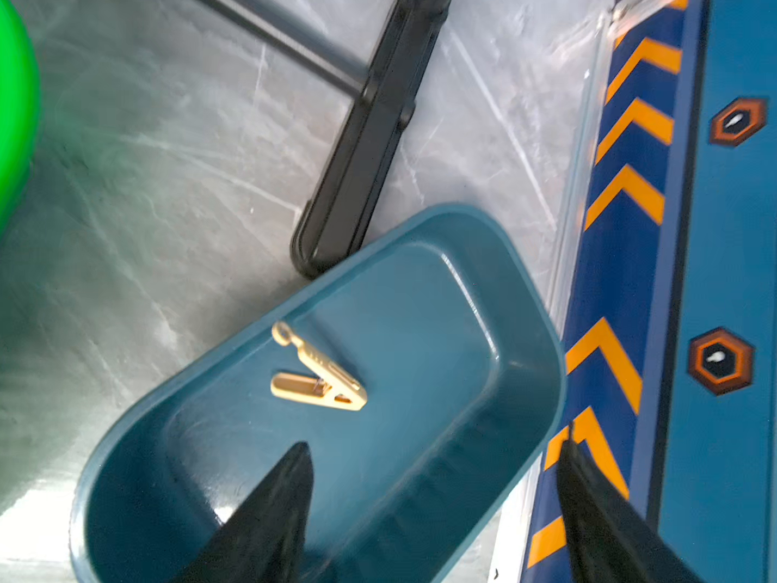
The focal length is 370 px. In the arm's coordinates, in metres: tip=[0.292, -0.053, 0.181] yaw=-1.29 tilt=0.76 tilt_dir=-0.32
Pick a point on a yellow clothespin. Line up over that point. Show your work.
Yellow clothespin: at (320, 378)
Spot straight below the gripper: (323, 370)
Offset right in the image ≈ 0.000 m
Offset up in the image ≈ -0.006 m
Image right, in the arm's axes = (cos(yaw), sin(yaw)) = (cos(-1.29), sin(-1.29)) = (0.277, -0.961)
Image up, in the arm's axes = (-sin(yaw), cos(yaw)) = (0.961, 0.277)
Move = offset right × image right + offset up × image up = 0.000 × (0.277, -0.961) + (-0.006) × (0.961, 0.277) = (-0.006, -0.002) m
Target = tip + move = (0.292, -0.053) + (-0.006, -0.002) = (0.286, -0.055) m
Length of the move = √((-0.006)² + (-0.002)²) = 0.006 m
Lined up to begin with (within 0.02 m)? 0.006 < 0.02, so yes
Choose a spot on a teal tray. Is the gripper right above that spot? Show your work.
Teal tray: at (432, 285)
Spot straight below the gripper: (323, 370)
Offset right in the image ≈ 0.082 m
Offset up in the image ≈ 0.052 m
Image right, in the arm's axes = (cos(yaw), sin(yaw)) = (cos(-1.29), sin(-1.29)) = (0.277, -0.961)
Image up, in the arm's axes = (-sin(yaw), cos(yaw)) = (0.961, 0.277)
Move = offset right × image right + offset up × image up = 0.082 × (0.277, -0.961) + 0.052 × (0.961, 0.277) = (0.073, -0.064) m
Target = tip + move = (0.292, -0.053) + (0.073, -0.064) = (0.365, -0.117) m
Length of the move = √(0.073² + (-0.064)²) = 0.097 m
Lined up (within 0.02 m)? 0.097 ≥ 0.02, so no
